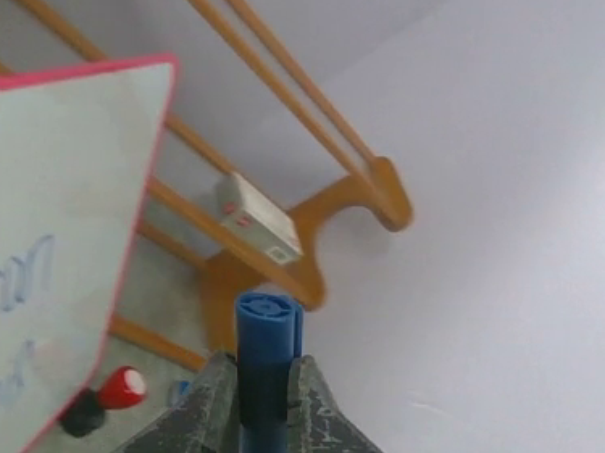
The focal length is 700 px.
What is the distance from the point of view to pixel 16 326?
412mm

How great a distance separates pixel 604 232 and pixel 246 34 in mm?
467

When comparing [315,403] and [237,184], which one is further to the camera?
[237,184]

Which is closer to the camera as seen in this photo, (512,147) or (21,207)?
(21,207)

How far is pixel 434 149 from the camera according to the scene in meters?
0.919

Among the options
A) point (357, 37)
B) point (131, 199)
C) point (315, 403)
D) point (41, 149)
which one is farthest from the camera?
point (357, 37)

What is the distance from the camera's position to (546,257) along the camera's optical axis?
2.749 feet

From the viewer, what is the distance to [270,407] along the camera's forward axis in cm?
10.7

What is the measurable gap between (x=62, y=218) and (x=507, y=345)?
591 millimetres

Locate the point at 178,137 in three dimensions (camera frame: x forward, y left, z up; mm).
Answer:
(751, 133, 93)

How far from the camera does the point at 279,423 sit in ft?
0.325

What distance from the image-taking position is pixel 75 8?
2.192 feet

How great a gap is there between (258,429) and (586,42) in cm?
88.1

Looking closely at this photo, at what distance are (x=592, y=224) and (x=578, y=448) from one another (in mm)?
262

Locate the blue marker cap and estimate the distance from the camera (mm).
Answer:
(268, 368), 130 mm

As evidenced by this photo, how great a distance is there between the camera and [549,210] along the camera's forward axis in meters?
0.847

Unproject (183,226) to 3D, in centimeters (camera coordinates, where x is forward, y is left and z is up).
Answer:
(96.8, 16.6, -0.2)

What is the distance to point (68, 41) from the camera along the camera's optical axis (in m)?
0.641
